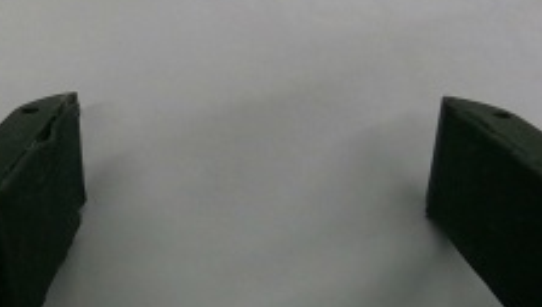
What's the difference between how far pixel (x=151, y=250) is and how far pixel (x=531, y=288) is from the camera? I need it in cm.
4.6

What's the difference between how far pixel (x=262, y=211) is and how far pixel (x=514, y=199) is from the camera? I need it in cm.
5.4

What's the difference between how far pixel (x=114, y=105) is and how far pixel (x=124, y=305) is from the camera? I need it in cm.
2.2

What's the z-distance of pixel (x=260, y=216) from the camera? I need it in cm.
14.0

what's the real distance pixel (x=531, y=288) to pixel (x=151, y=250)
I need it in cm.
8.2

